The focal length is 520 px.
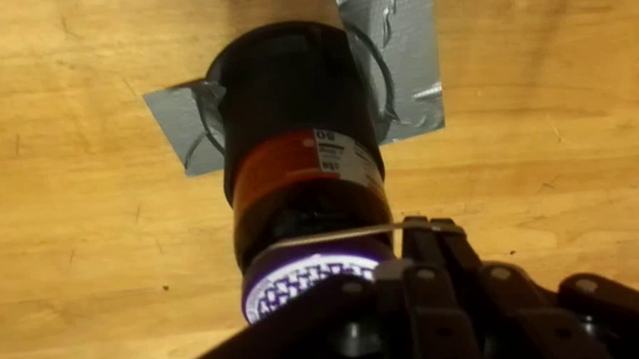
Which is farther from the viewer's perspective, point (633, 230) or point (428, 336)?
point (633, 230)

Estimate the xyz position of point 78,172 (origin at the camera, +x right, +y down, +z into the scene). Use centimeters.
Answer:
(-15.1, -0.4, 33.4)

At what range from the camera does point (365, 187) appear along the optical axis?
21.8 centimetres

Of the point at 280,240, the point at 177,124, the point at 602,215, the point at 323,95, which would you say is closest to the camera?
the point at 280,240

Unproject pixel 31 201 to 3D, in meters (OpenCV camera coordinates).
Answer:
(-0.188, 0.014, 0.349)

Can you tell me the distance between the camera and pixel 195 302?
0.459m

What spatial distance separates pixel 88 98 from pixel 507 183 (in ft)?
0.945

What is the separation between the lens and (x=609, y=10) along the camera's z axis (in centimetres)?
28.7

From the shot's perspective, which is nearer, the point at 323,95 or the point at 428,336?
the point at 428,336

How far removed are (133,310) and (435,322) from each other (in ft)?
1.344

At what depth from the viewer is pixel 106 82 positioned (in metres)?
0.288

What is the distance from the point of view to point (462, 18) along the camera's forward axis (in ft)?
0.923

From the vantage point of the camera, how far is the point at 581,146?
367 millimetres

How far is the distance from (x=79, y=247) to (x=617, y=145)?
0.396 m

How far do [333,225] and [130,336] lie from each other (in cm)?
36.4

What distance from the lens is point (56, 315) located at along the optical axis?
0.449 metres

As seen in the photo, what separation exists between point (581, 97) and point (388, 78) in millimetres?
134

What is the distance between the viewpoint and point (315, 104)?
243 millimetres

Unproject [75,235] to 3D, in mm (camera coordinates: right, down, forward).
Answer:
(-173, 40, 379)

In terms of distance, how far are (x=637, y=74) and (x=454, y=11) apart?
0.139 metres

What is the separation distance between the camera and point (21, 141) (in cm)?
31.2

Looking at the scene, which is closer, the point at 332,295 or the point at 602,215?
the point at 332,295

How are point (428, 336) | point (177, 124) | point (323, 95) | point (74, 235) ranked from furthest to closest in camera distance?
point (74, 235)
point (177, 124)
point (323, 95)
point (428, 336)
